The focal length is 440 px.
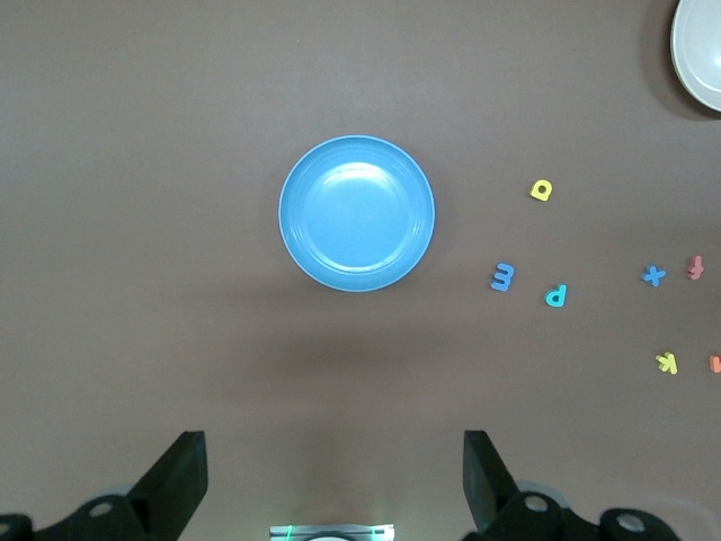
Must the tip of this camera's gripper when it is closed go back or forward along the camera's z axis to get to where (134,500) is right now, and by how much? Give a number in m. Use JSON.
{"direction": "back", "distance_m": 0.051}

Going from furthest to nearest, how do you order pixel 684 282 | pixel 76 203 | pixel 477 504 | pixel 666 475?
1. pixel 666 475
2. pixel 684 282
3. pixel 76 203
4. pixel 477 504

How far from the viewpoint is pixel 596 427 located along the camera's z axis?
0.658 metres

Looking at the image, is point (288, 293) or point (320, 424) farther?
point (320, 424)

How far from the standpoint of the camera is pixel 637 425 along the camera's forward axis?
0.659m

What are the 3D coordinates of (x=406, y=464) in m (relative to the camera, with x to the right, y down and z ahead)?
(0.064, 0.289, 0.664)

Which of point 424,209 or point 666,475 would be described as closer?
point 424,209

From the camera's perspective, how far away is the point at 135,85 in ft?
1.770

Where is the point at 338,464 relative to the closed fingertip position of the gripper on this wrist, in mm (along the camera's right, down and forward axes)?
(-28, 225, 497)

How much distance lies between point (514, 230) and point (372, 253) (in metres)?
0.195

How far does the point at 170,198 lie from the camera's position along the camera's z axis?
57.0cm

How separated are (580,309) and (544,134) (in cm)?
24.8

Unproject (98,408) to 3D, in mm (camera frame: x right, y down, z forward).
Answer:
(-388, 194, 632)

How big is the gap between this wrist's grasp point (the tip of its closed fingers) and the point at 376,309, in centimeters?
44.5

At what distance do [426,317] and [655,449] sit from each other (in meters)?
0.422

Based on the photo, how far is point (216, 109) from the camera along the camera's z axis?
0.548m

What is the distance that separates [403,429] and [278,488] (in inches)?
8.44

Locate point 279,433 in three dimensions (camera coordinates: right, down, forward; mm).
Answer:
(-125, 234, 647)

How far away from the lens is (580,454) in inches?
26.27

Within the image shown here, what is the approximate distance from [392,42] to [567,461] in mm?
653

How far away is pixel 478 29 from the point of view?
53.4cm

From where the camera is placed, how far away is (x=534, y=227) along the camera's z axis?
58.9cm

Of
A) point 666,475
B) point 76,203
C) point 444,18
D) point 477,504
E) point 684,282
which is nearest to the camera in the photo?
point 477,504

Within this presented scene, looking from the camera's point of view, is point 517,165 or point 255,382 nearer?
point 517,165

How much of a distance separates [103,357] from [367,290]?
390 millimetres

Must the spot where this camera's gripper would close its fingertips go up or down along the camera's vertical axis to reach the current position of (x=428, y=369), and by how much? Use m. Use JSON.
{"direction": "down", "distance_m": 0.073}

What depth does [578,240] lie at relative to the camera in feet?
1.951
